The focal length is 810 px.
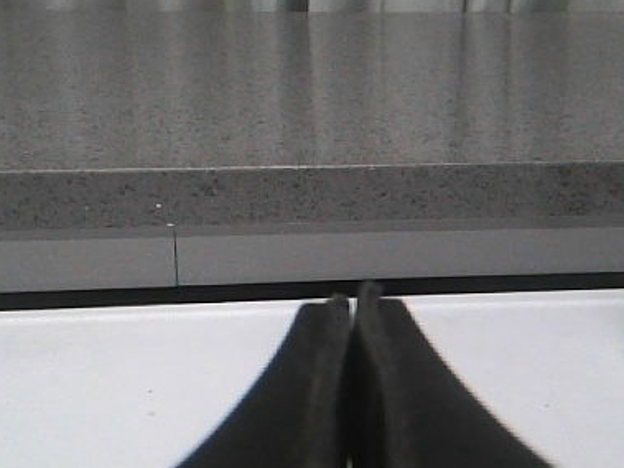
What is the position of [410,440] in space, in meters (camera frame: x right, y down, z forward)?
(0.009, 0.020, 0.079)

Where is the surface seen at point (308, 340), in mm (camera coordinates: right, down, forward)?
(0, 14, 107)

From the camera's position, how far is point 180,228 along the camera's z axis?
526 mm

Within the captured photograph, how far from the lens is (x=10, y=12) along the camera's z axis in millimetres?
1087

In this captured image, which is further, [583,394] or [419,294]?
[419,294]

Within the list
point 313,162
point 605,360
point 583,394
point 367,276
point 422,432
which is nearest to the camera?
point 422,432

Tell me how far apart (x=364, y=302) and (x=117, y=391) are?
1.207ft

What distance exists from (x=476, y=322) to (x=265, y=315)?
13.6 cm

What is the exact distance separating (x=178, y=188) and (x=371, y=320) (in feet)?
1.353

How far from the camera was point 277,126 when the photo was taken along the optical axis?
1.948ft

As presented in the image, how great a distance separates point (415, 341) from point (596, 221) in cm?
47.2

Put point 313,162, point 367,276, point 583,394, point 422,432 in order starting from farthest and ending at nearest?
1. point 367,276
2. point 313,162
3. point 583,394
4. point 422,432

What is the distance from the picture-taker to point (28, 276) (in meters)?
0.542

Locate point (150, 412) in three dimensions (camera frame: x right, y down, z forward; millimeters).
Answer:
(-85, 94, 443)

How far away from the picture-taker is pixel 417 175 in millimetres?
513

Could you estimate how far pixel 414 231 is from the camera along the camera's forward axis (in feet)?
1.768

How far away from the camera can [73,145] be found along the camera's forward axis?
1.800ft

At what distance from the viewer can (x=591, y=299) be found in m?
0.548

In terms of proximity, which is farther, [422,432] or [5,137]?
[5,137]

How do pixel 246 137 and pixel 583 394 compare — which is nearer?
pixel 583 394

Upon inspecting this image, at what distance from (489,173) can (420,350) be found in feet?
1.409

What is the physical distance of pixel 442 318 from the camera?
528 millimetres

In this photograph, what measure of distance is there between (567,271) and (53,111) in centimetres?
40.4
